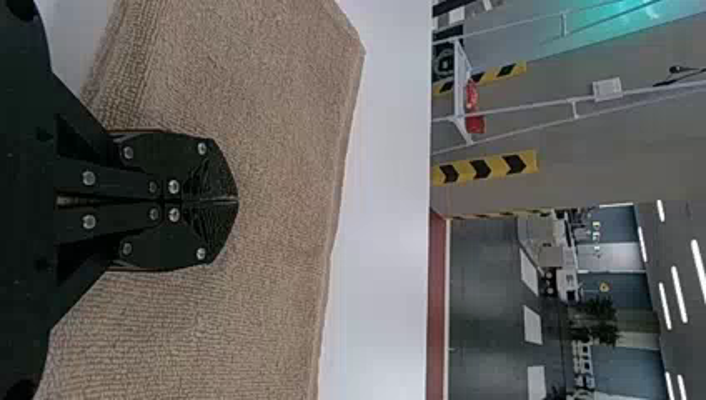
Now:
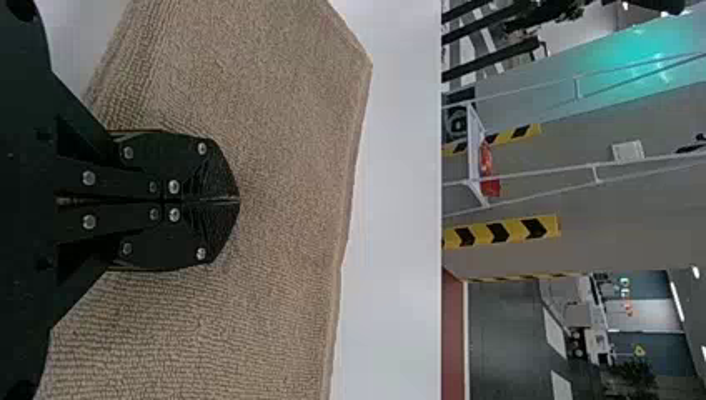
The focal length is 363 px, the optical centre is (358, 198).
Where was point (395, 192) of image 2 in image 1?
[392, 78]
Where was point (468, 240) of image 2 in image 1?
[452, 177]
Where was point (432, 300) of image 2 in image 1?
[422, 178]
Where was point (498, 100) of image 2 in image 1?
[485, 37]
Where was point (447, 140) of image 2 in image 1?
[434, 80]
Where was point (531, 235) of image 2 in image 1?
[512, 171]
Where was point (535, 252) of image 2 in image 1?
[515, 188]
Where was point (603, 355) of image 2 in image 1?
[571, 292]
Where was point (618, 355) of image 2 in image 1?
[585, 292]
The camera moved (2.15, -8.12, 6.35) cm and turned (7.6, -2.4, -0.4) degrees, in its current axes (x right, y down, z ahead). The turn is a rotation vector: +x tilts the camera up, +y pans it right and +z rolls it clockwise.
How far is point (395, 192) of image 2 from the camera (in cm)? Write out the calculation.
Match in image 1: (392, 78)
Lens distortion: small
Without the rotation = (392, 78) rotated by (-7.6, 2.4, 0.4) degrees = (407, 129)
Parallax in y = 129 - 192 = -63 px
Pixels from centre = 129 - 198 = -69 px
Depth = (focal length · move down - pixels from centre · move ahead) / parallax = (363 · (-8.12) - (-69) · 6.35) / (-63) = (-2947.56 - (-438.15)) / (-63) = -2509.41 / (-63) = 39.8 cm
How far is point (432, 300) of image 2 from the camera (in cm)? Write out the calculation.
Match in image 1: (422, 178)
Lens distortion: small
Without the rotation = (422, 178) rotated by (-7.6, 2.4, 0.4) degrees = (438, 227)
Parallax in y = 227 - 300 = -73 px
Pixels from centre = 227 - 198 = 29 px
Depth = (focal length · move down - pixels from centre · move ahead) / parallax = (363 · (-8.12) - 29 · 6.35) / (-73) = (-2947.56 - 184.15) / (-73) = -3131.71 / (-73) = 42.9 cm
